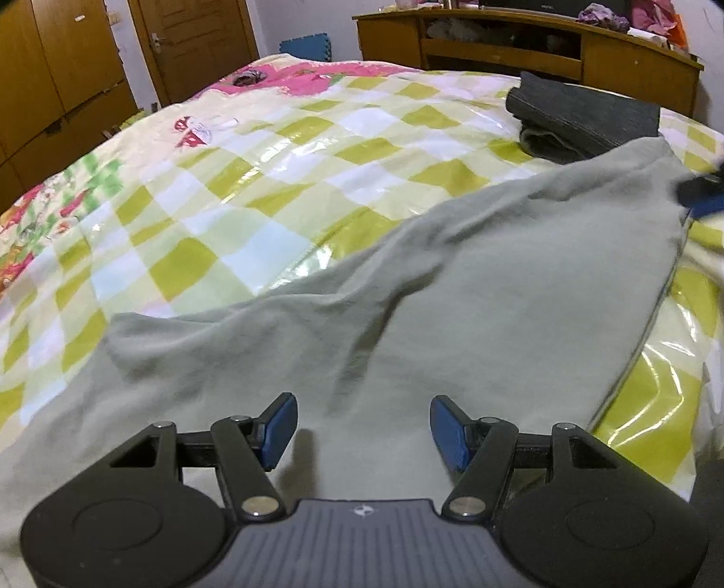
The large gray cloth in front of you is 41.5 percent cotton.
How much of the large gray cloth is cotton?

The large gray cloth is 41.5 percent cotton.

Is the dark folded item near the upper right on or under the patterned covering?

On

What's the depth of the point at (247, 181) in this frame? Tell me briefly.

I'd estimate 37 cm.

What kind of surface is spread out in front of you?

A glossy yellow-green and white checkered covering

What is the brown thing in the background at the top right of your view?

A wooden cabinet

